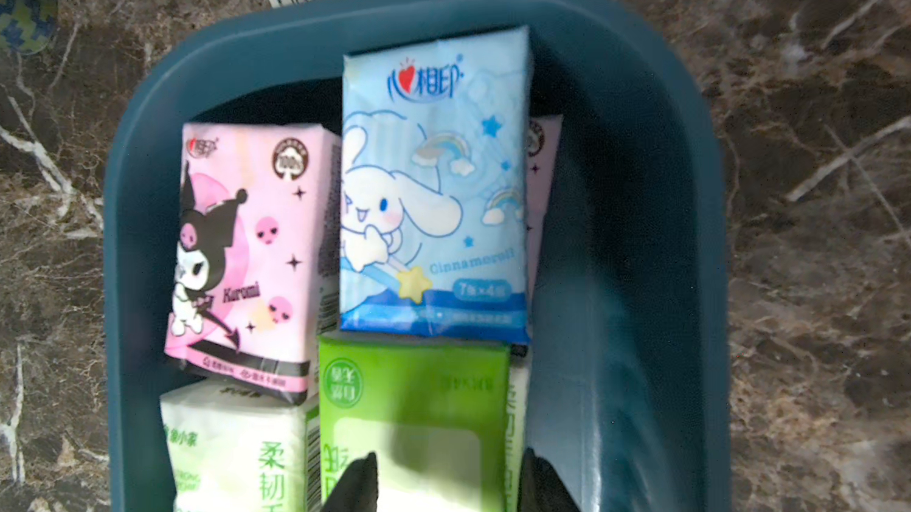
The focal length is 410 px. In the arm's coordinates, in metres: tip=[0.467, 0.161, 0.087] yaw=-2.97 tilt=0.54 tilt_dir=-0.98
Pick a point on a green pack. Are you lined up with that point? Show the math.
Green pack: at (414, 402)
Going straight down, the gripper lands at: (453, 455)
Gap right in the image ~ -0.011 m
Gap up in the image ~ 0.012 m
Image right, in the arm's axes = (cos(yaw), sin(yaw)) = (cos(-2.97), sin(-2.97)) = (-0.985, -0.171)
Image up, in the arm's axes = (-sin(yaw), cos(yaw)) = (0.171, -0.985)
Move = gap right * image right + gap up * image up = -0.011 * (-0.985, -0.171) + 0.012 * (0.171, -0.985) = (0.013, -0.010) m
New position = tip + move = (0.467, 0.161) + (0.013, -0.010) = (0.480, 0.151) m
Distance to move = sqrt(0.013**2 + (-0.010)**2) = 0.016 m
Lined up (within 0.02 m)? 0.016 < 0.02, so yes
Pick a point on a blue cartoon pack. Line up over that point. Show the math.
Blue cartoon pack: at (433, 193)
Going straight down, the gripper lands at: (453, 455)
Gap right in the image ~ -0.006 m
Gap up in the image ~ 0.063 m
Image right, in the arm's axes = (cos(yaw), sin(yaw)) = (cos(-2.97), sin(-2.97)) = (-0.985, -0.171)
Image up, in the arm's axes = (-sin(yaw), cos(yaw)) = (0.171, -0.985)
Move = gap right * image right + gap up * image up = -0.006 * (-0.985, -0.171) + 0.063 * (0.171, -0.985) = (0.017, -0.061) m
New position = tip + move = (0.467, 0.161) + (0.017, -0.061) = (0.484, 0.100) m
Distance to move = sqrt(0.017**2 + (-0.061)**2) = 0.063 m
Lined up before the move (within 0.02 m)? 0.063 >= 0.02, so no
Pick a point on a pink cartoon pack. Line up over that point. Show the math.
Pink cartoon pack: at (250, 245)
Going straight down, the gripper lands at: (453, 455)
Gap right in the image ~ -0.060 m
Gap up in the image ~ 0.050 m
Image right, in the arm's axes = (cos(yaw), sin(yaw)) = (cos(-2.97), sin(-2.97)) = (-0.985, -0.171)
Image up, in the arm's axes = (-sin(yaw), cos(yaw)) = (0.171, -0.985)
Move = gap right * image right + gap up * image up = -0.060 * (-0.985, -0.171) + 0.050 * (0.171, -0.985) = (0.068, -0.039) m
New position = tip + move = (0.467, 0.161) + (0.068, -0.039) = (0.535, 0.122) m
Distance to move = sqrt(0.068**2 + (-0.039)**2) = 0.078 m
Lined up before the move (within 0.02 m)? 0.078 >= 0.02, so no
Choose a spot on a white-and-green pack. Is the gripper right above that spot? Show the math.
White-and-green pack: at (230, 472)
Going straight down, the gripper lands at: (453, 455)
Gap right in the image ~ -0.067 m
Gap up in the image ~ -0.013 m
Image right, in the arm's axes = (cos(yaw), sin(yaw)) = (cos(-2.97), sin(-2.97)) = (-0.985, -0.171)
Image up, in the arm's axes = (-sin(yaw), cos(yaw)) = (0.171, -0.985)
Move = gap right * image right + gap up * image up = -0.067 * (-0.985, -0.171) + (-0.013) * (0.171, -0.985) = (0.064, 0.024) m
New position = tip + move = (0.467, 0.161) + (0.064, 0.024) = (0.531, 0.185) m
Distance to move = sqrt(0.064**2 + 0.024**2) = 0.068 m
Lined up (within 0.02 m)? 0.068 >= 0.02, so no
